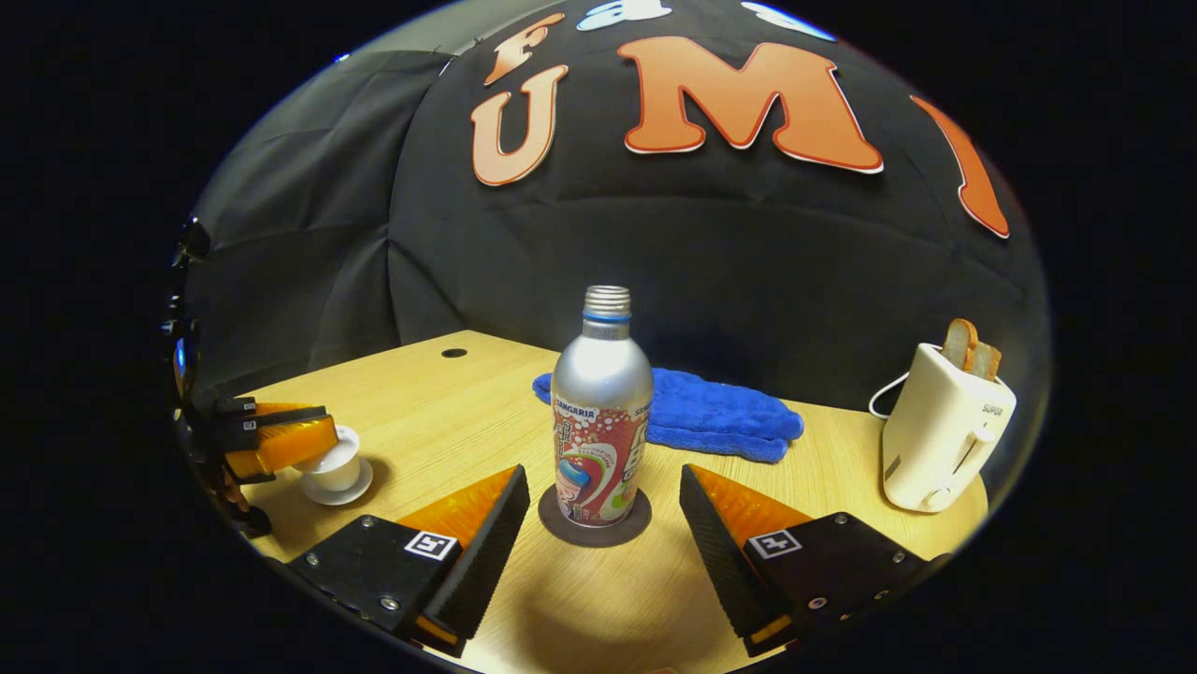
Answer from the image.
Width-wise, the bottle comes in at 52 millimeters.
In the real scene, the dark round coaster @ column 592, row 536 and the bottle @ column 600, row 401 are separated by 134 millimeters, point to point.
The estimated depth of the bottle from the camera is 141 millimeters.
